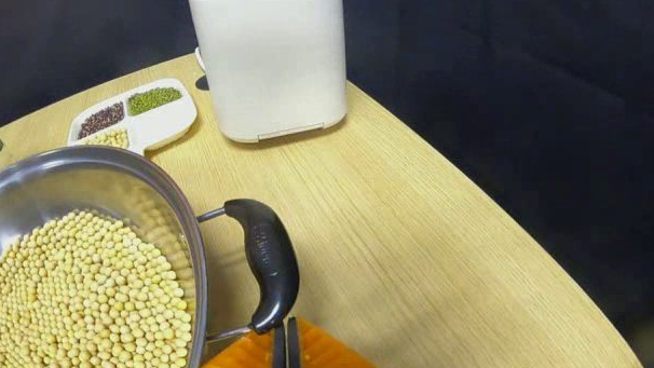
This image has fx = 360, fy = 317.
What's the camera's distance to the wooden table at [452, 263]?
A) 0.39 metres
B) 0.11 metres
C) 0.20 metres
C) 0.20 metres
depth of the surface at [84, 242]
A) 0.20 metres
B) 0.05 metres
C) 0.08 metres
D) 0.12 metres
A) 0.20 metres
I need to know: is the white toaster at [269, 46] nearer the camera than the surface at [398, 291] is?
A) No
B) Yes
A) No
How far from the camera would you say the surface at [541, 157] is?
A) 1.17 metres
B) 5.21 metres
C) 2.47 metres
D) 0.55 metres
D) 0.55 metres
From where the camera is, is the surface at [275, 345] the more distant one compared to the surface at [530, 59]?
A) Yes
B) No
B) No
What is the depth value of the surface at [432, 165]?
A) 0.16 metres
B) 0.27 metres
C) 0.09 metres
B) 0.27 metres
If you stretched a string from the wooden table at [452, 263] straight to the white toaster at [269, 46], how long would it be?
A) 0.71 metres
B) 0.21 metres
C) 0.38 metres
B) 0.21 metres
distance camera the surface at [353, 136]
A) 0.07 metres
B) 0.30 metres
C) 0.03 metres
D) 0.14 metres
B) 0.30 metres
